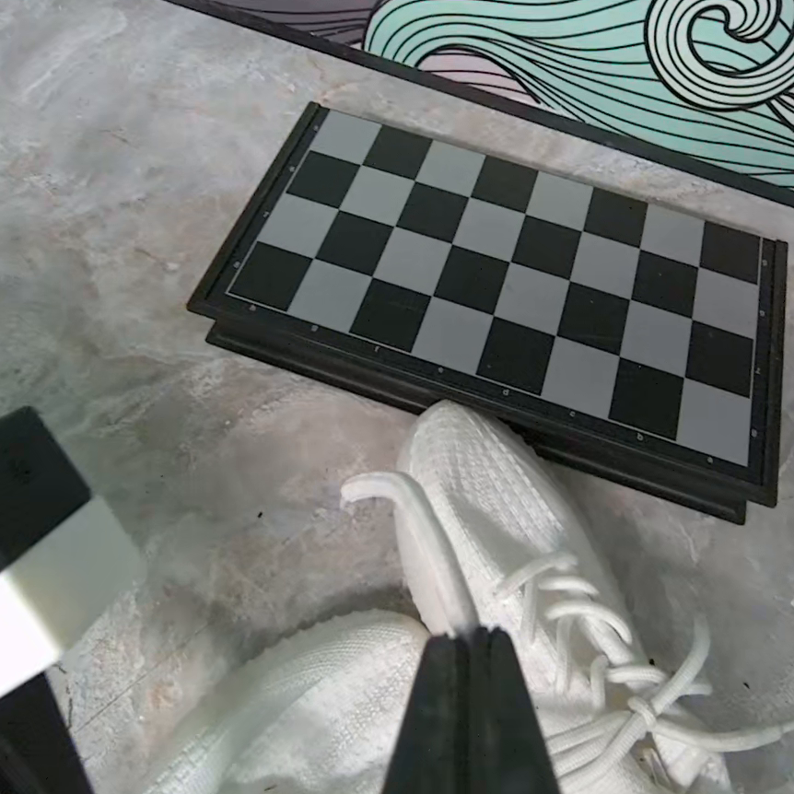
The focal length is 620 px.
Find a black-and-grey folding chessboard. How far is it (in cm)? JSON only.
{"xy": [426, 274], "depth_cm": 35.6}
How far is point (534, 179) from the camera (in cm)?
39.5
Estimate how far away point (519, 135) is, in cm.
48.8
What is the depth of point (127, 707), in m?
0.286
